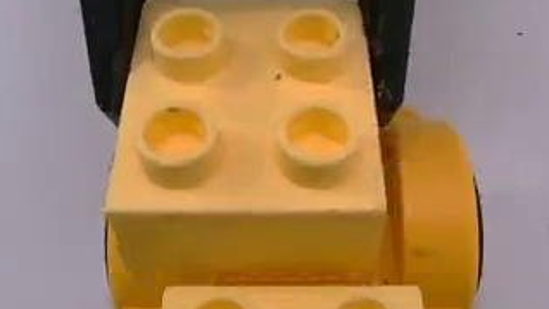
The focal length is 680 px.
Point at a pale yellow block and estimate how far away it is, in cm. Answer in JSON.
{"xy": [249, 157], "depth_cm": 8.3}
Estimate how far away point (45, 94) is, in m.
0.159
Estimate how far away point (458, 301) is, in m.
0.101
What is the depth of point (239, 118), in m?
0.086
